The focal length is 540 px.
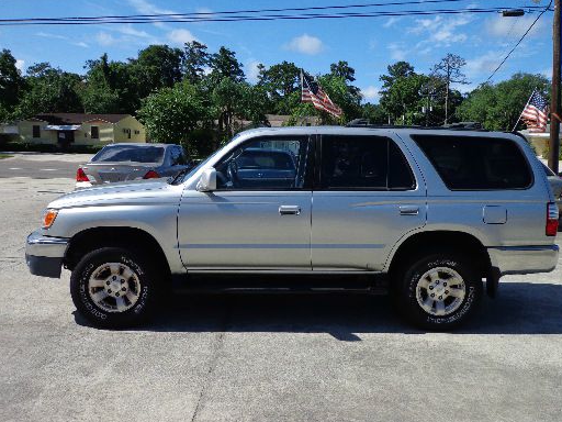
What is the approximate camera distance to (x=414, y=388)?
12.8 ft

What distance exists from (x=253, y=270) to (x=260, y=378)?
1.21 m

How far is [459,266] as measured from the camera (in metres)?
4.99

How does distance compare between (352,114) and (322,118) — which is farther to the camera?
(352,114)

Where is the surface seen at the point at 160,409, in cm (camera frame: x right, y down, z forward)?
(-80, 132, 358)

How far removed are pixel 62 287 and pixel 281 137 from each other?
3450 millimetres

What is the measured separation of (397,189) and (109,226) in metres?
2.71

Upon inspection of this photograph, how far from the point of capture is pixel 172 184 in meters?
5.22

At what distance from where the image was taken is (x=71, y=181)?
23.5 metres

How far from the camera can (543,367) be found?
431 centimetres

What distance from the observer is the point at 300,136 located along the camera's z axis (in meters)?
5.13

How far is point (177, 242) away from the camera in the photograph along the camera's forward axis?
196 inches

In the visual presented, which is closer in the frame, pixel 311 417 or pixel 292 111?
pixel 311 417

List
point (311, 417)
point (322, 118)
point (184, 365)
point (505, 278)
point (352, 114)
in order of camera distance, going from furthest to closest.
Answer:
1. point (352, 114)
2. point (322, 118)
3. point (505, 278)
4. point (184, 365)
5. point (311, 417)

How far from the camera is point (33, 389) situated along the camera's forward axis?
3853mm

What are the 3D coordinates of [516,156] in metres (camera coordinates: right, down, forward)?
(2.26, -0.52, 5.12)

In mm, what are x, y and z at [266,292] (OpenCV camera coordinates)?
(-137, 760, 4996)

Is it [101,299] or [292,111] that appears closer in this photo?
[101,299]

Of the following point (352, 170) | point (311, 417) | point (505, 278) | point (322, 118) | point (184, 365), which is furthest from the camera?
point (322, 118)

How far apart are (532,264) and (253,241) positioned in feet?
8.69

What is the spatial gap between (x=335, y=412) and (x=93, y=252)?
274 cm

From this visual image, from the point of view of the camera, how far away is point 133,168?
9.67 m

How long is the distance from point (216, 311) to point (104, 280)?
122cm
